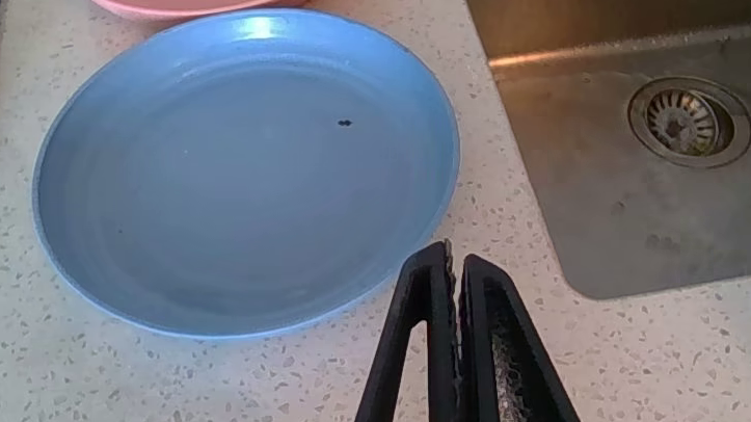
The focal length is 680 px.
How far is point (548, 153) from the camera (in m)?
0.637
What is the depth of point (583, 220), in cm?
59.8
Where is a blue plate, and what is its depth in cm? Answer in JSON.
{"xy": [241, 165], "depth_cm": 34.7}
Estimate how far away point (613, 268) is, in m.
0.575
